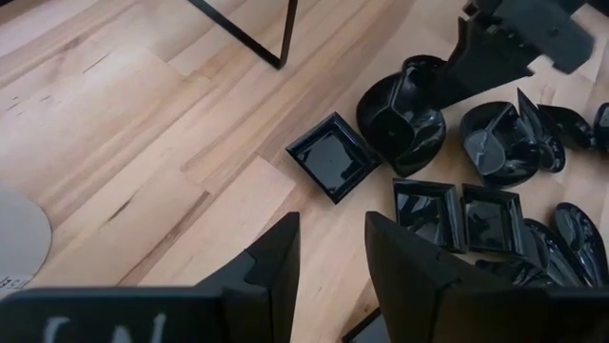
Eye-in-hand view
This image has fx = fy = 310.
the square dish width, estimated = 62 mm
depth at the square dish = 271 mm
